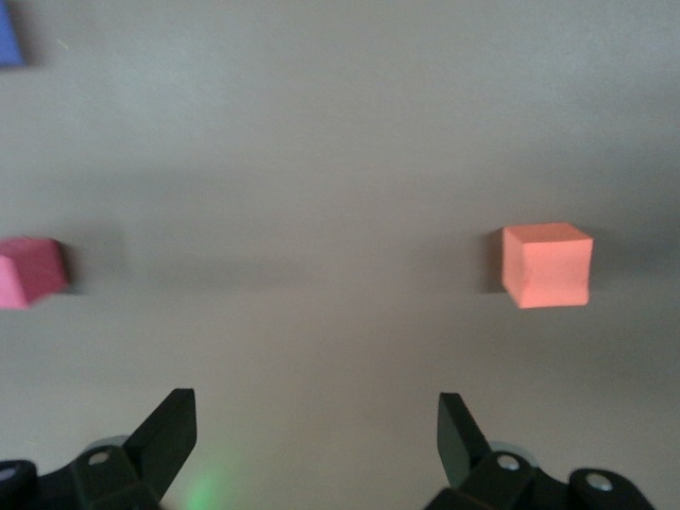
(1) Suppose the pinkish-red cube at column 32, row 268 is pushed on its left side, camera view. Does it slide toward the orange block at column 546, row 257?
A) no B) yes
Solution: B
(2) Suppose the orange block at column 546, row 257 gets packed so it sits right over the pinkish-red cube at column 32, row 268. In the photo, does the orange block at column 546, row 257 move right or left?
A) right B) left
Solution: B
